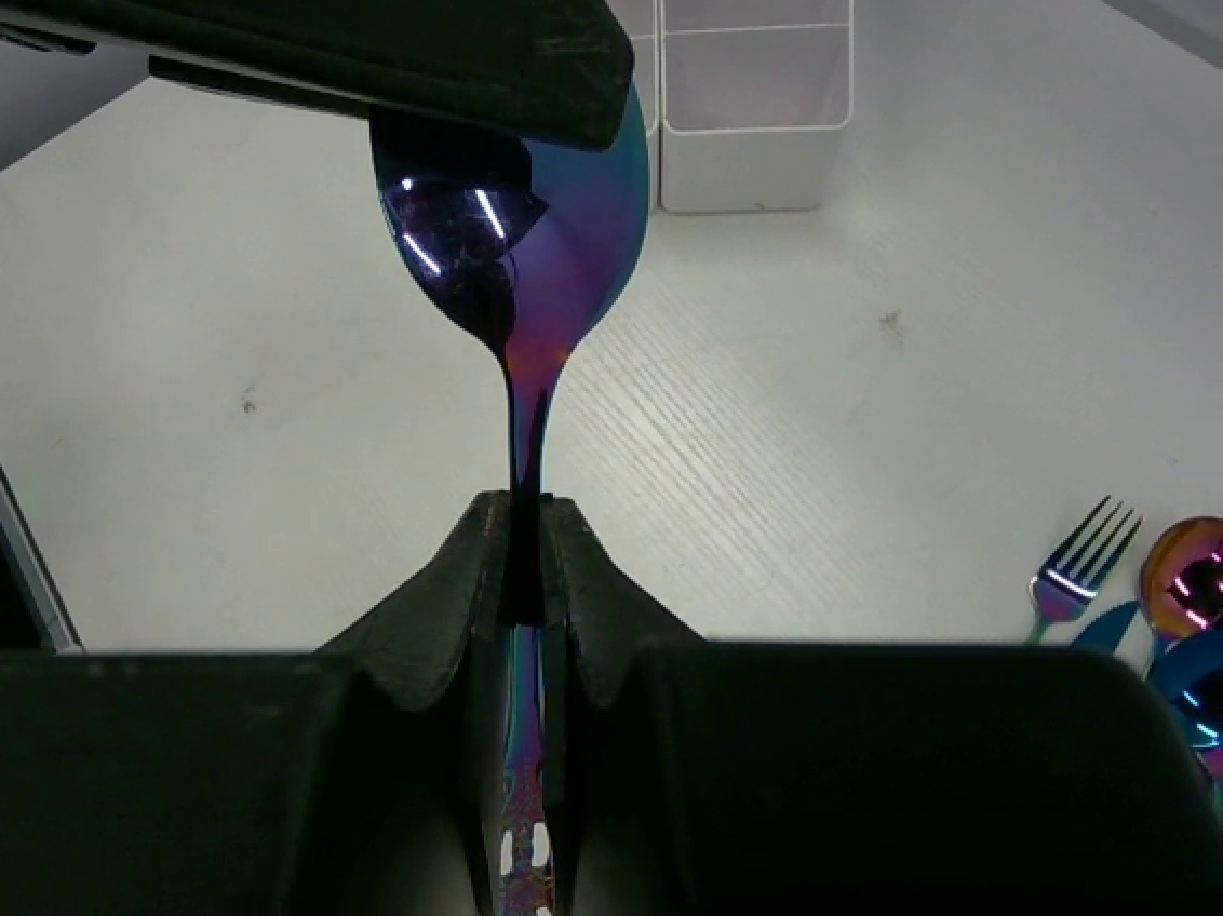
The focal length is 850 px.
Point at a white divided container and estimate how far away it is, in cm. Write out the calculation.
Pixel: (748, 55)
Endpoints: (661, 46), (849, 44)
Size in the image = √((849 − 661)² + (46 − 44)²) = 188 px
Real size ≈ 9.4 cm
Depth = focal length × real size / size in the image = 850 × 9.4 / 188 = 42.5 cm
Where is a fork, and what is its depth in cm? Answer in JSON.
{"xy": [1077, 567], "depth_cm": 38.1}
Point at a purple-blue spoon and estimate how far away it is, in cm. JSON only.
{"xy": [532, 247], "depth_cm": 12.0}
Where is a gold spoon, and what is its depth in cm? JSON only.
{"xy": [1185, 580], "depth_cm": 35.9}
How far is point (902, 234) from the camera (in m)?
0.467
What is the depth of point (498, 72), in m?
0.096
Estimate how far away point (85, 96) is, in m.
0.630
